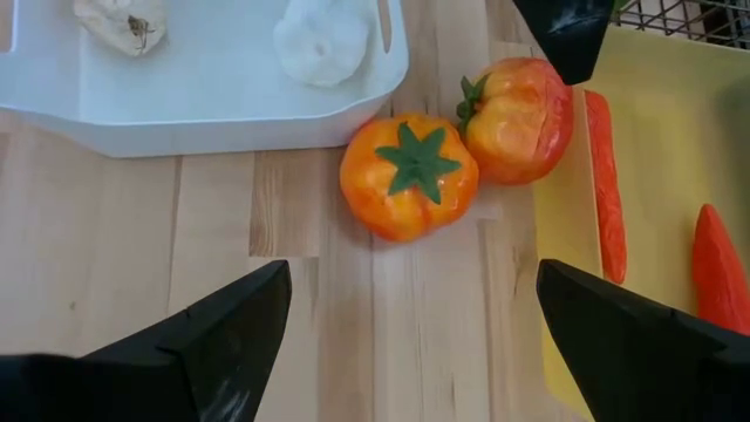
Query: quick check: the peppers at (x=606, y=190) left or right of the tool tip
Use a full sentence.
Result: With respect to the fingers, the peppers at (x=606, y=190) are located on the right.
Query: How much farther forward along the gripper's axis is the peppers at (x=606, y=190) than the fingertips? Roughly is fine. Use a full sentence.
Result: The axial distance from the jaws to the peppers at (x=606, y=190) is 160 mm.
